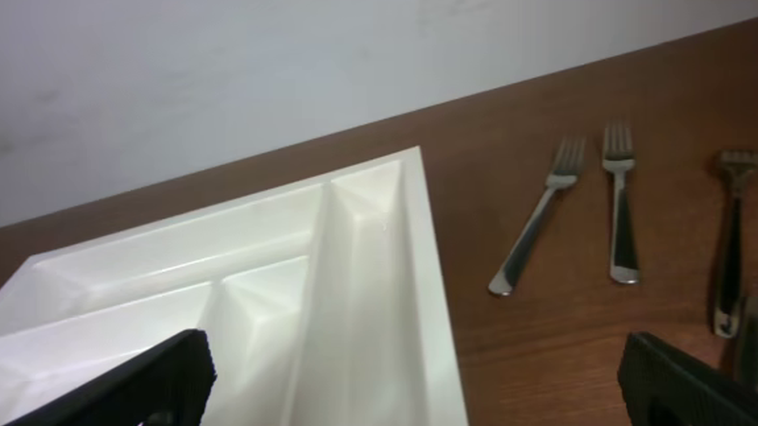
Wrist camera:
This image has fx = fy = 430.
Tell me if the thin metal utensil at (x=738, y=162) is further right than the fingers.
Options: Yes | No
Yes
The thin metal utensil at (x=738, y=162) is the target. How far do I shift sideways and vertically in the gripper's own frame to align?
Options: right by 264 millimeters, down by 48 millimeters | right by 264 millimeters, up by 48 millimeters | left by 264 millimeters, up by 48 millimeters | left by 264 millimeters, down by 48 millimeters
right by 264 millimeters, down by 48 millimeters
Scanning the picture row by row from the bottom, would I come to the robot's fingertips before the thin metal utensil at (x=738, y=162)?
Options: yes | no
yes
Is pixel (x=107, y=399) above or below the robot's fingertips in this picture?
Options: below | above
below
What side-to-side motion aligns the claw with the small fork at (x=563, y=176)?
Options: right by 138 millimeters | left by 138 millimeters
right by 138 millimeters
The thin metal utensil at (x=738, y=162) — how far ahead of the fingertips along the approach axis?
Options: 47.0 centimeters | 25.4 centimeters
25.4 centimeters
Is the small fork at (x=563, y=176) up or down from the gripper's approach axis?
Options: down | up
down
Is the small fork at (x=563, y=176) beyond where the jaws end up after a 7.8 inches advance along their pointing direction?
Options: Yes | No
Yes
